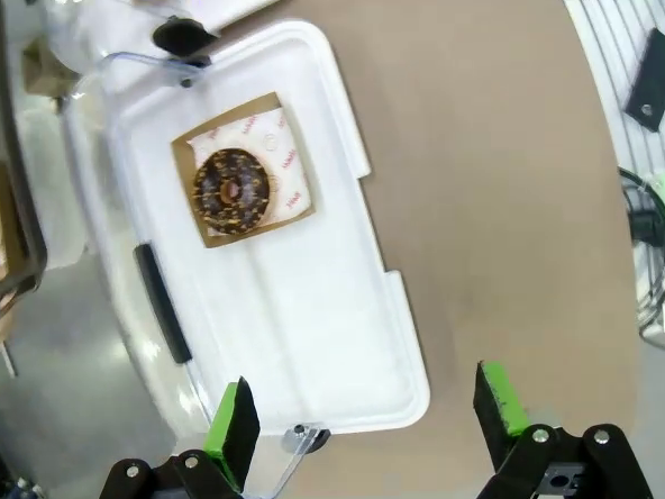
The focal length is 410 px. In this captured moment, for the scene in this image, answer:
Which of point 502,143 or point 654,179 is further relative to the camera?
point 654,179

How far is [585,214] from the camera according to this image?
0.361 metres

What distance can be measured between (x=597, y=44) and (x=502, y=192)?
0.312 metres

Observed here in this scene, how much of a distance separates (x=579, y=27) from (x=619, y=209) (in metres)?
0.285

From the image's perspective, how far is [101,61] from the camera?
0.442 metres

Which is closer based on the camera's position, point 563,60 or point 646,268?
point 563,60

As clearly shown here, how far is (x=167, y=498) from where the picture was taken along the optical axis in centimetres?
8.6

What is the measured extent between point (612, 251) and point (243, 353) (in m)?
0.450

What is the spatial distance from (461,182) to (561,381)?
0.255 meters

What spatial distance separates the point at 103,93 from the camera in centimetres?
44.5

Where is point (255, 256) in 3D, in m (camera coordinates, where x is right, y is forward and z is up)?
(-0.088, 0.461, -0.008)

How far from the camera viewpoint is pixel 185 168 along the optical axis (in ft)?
1.432

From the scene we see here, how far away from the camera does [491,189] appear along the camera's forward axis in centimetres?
38.4

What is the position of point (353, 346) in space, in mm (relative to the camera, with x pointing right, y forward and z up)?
(23, 446, -108)

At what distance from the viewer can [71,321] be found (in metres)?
1.744

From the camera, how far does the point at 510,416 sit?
102mm

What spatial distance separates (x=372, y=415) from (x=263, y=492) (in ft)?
0.523

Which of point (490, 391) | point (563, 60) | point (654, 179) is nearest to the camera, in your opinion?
point (490, 391)

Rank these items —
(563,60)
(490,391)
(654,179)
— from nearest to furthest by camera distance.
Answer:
1. (490,391)
2. (563,60)
3. (654,179)

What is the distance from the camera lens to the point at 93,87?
0.443m

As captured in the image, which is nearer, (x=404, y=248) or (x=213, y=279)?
(x=404, y=248)

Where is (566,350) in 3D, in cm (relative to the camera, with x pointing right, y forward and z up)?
(26.1, 39.2, -11.0)

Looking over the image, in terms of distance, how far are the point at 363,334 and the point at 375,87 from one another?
0.263 m
